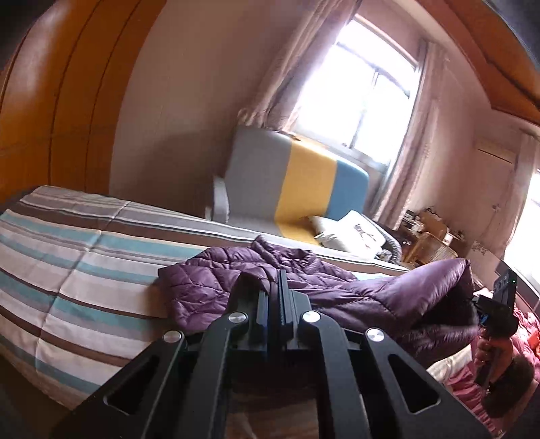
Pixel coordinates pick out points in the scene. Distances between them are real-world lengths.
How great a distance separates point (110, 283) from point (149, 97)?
1.44 meters

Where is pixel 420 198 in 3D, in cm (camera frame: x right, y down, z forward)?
(184.1, -32.6, 200.5)

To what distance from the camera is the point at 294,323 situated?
0.07 metres

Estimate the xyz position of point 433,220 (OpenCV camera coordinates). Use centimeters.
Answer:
(192.8, -5.3, 186.7)

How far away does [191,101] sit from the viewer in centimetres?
119.7

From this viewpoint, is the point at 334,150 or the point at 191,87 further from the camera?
the point at 334,150

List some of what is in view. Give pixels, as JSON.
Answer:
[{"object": "curtained window", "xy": [358, 91]}]

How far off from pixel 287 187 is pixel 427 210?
2023 millimetres

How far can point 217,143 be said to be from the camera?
54.13 inches

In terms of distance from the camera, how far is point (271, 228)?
3.952ft

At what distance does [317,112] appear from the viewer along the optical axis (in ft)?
4.84

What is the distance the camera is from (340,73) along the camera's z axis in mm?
1323

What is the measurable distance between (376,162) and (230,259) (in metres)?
1.86

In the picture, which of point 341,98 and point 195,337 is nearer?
point 195,337

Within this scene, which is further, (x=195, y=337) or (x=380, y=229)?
(x=380, y=229)

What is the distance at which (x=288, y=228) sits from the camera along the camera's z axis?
1.28 m

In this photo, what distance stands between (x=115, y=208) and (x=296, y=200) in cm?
107.9

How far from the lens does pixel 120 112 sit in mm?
1073
